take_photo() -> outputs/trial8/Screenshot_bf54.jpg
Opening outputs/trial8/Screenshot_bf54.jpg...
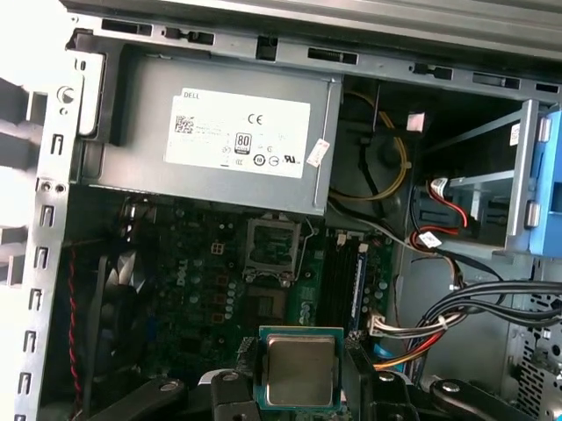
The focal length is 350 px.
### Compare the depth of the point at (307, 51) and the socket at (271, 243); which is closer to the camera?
the point at (307, 51)

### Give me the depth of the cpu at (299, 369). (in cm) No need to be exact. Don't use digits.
fifteen centimetres

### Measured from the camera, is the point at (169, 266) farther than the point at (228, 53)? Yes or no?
yes

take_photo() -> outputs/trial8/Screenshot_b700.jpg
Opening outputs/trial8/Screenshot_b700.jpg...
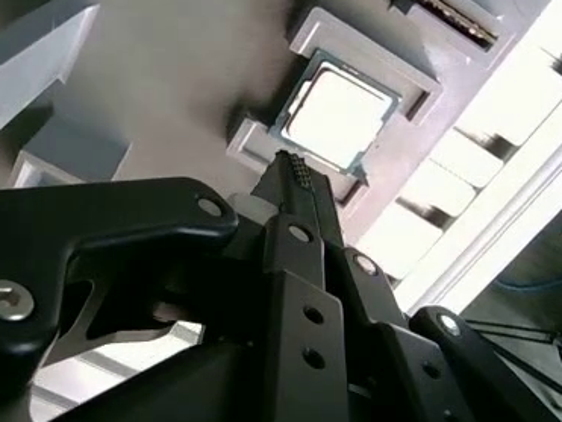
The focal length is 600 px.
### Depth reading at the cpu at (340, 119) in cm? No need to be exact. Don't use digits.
twenty-three centimetres

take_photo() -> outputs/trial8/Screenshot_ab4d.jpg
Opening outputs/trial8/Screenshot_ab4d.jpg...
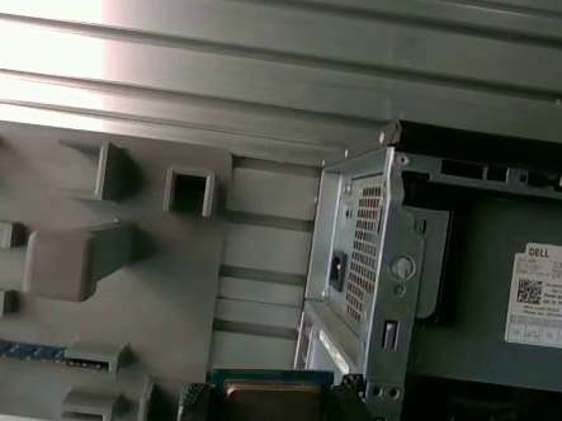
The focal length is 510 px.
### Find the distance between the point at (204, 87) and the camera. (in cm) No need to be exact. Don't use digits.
thirty-six centimetres

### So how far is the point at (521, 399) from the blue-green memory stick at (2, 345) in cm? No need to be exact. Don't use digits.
thirty-seven centimetres

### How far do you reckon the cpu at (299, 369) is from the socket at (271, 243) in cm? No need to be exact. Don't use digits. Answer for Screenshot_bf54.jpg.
nineteen centimetres

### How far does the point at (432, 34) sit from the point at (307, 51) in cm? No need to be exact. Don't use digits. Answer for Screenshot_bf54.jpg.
seven centimetres

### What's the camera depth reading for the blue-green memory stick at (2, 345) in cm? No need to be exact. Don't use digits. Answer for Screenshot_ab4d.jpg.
thirty-three centimetres

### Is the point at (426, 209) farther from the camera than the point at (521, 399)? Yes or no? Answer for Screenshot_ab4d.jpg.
no

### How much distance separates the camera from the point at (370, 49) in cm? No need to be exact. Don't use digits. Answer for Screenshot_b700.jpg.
twenty-two centimetres

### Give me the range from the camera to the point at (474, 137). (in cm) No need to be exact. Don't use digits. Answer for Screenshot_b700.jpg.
twenty-six centimetres

